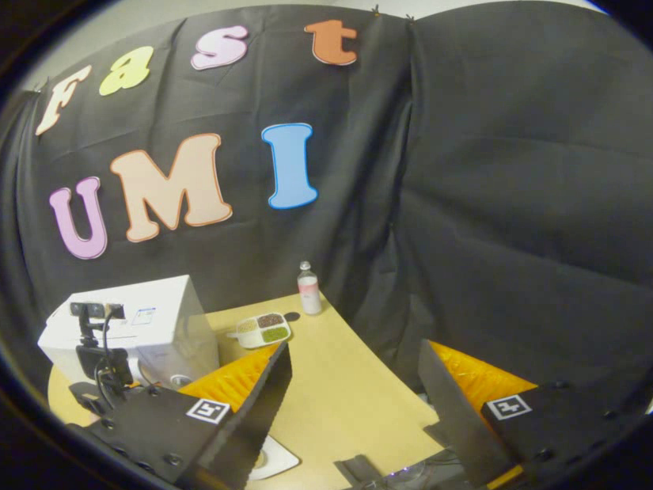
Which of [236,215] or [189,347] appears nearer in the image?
[189,347]

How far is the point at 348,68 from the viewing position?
2.487 feet

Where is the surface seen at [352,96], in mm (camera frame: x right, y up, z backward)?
(82, 626, -790)

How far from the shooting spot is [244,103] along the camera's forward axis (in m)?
0.668

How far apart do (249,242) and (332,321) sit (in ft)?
1.283

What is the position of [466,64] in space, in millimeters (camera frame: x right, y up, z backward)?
(462, 715, -555)

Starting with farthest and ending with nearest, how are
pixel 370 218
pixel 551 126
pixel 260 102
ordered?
pixel 370 218 → pixel 260 102 → pixel 551 126

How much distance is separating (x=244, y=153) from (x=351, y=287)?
2.306 ft

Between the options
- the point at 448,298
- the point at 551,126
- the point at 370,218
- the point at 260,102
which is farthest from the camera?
the point at 370,218

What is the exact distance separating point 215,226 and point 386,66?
959 mm

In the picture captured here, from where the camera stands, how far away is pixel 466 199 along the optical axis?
66.9 cm

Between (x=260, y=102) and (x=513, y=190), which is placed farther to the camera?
(x=260, y=102)

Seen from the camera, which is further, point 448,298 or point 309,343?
point 448,298

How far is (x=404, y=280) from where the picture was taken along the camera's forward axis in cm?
99.6

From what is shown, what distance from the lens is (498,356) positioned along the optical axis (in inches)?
24.18

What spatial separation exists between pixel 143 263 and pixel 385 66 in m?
1.219

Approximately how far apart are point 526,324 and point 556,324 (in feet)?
0.320

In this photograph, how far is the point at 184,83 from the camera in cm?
57.1

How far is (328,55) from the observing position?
0.718 m

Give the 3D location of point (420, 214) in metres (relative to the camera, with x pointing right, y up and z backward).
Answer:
(0.331, 0.120, -0.839)

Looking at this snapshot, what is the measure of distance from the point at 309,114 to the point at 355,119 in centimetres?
17.0

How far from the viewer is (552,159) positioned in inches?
16.58

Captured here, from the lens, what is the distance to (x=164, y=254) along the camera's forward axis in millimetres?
701
